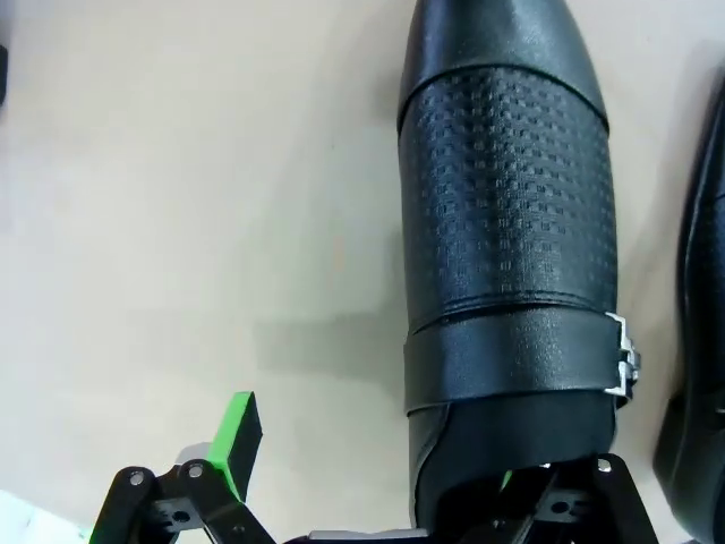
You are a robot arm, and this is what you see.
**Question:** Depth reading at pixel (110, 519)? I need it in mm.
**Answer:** 73 millimeters

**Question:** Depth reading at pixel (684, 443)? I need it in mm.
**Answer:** 160 millimeters

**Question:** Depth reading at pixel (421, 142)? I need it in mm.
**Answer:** 124 millimeters

